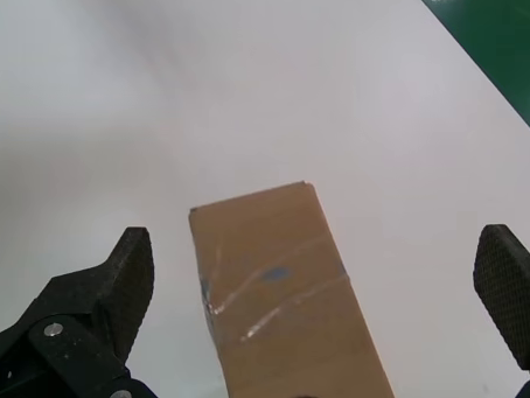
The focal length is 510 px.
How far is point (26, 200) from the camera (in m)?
0.499
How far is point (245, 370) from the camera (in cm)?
16.3
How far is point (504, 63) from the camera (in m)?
1.510
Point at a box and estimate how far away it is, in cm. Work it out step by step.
Position in the image: (297, 351)
Edges: (218, 352), (361, 315)
Size in pixels = sqrt((361 - 218)^2 + (352 - 315)^2) = 148 px
Real size: about 4.9 cm
Depth = focal length * real size / size in pixels = 510 * 4.9 / 148 = 16.9 cm
